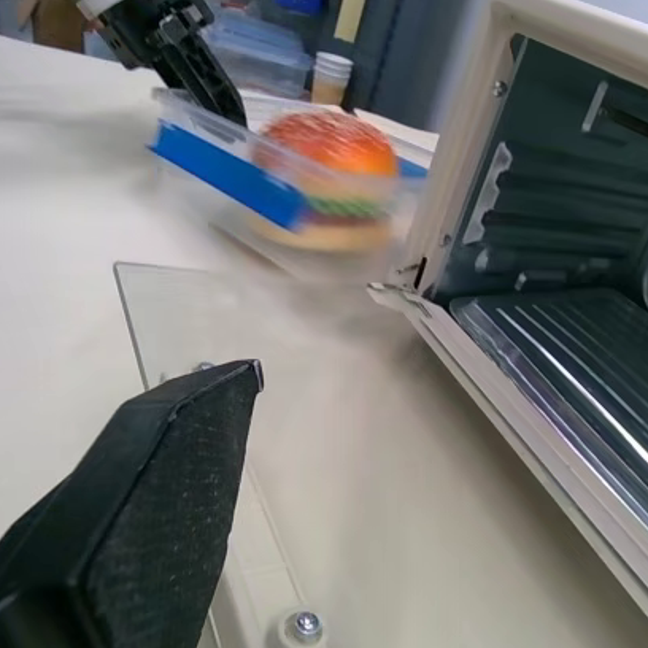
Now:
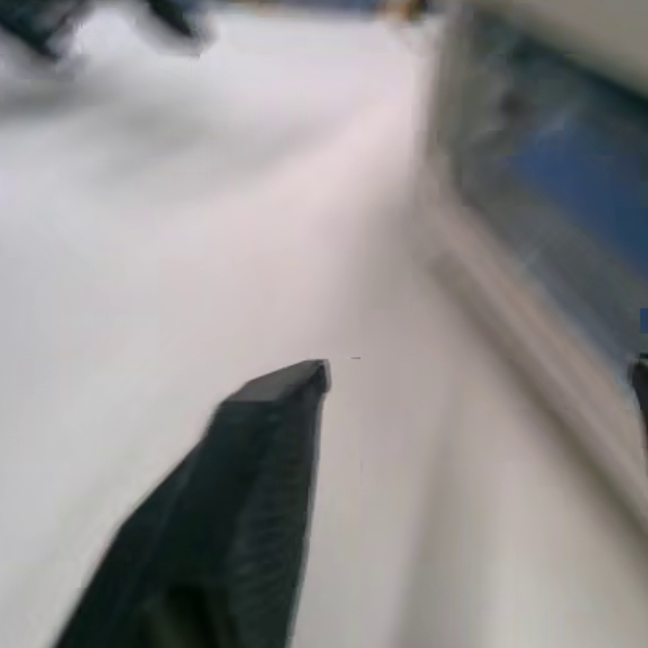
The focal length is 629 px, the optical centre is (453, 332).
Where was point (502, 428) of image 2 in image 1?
[486, 499]
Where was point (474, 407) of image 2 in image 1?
[459, 479]
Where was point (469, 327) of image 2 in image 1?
[446, 404]
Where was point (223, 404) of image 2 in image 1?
on the gripper
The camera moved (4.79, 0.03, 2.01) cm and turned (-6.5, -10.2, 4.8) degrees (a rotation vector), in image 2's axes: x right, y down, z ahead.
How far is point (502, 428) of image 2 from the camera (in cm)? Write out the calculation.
In image 1: (486, 499)
Lens distortion: small
Corrected for the turn = (486, 499) rotated by (6.5, 10.2, -4.8) degrees = (610, 420)
Disparity in x = 610 - 502 = 108 px
Pixels from centre = 610 - 453 = 157 px
Depth = (focal length * move right - pixels from centre * move ahead) / disparity = (629 * 4.79 - 157 * 2.01) / 108 = (3012.91 - 315.57) / 108 = 2697.34 / 108 = 25.0 cm
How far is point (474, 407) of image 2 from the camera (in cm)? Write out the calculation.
In image 1: (459, 479)
Lens distortion: small
Corrected for the turn = (459, 479) rotated by (6.5, 10.2, -4.8) degrees = (581, 402)
Disparity in x = 581 - 474 = 107 px
Pixels from centre = 581 - 453 = 128 px
Depth = (focal length * move right - pixels from centre * move ahead) / disparity = (629 * 4.79 - 128 * 2.01) / 107 = (3012.91 - 257.28) / 107 = 2755.63 / 107 = 25.8 cm
